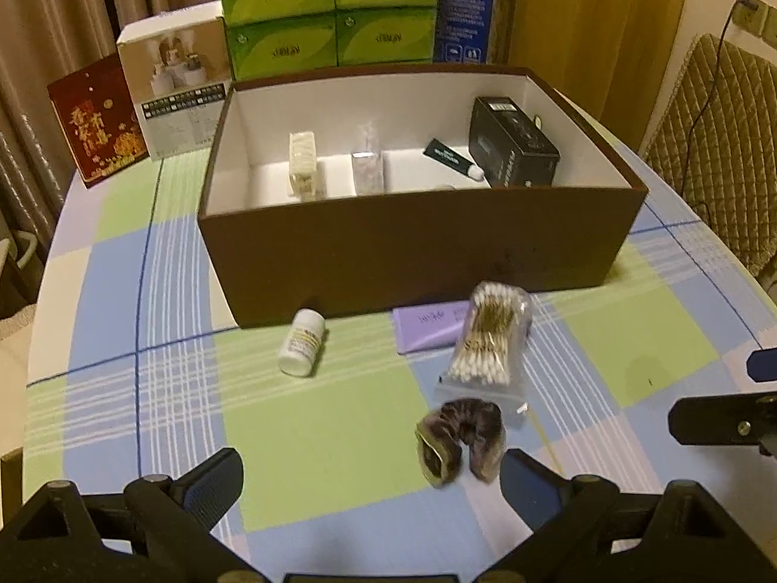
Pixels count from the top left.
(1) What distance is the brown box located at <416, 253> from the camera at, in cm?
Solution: 32.1 centimeters
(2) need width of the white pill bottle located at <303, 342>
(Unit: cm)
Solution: 3.0 centimeters
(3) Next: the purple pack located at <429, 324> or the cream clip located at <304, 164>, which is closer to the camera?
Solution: the purple pack
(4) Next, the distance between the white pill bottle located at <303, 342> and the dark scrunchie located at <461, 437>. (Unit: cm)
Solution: 13.3 centimeters
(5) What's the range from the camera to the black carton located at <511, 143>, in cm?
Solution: 38.9 centimeters
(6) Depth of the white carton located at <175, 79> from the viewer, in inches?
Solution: 17.1 inches
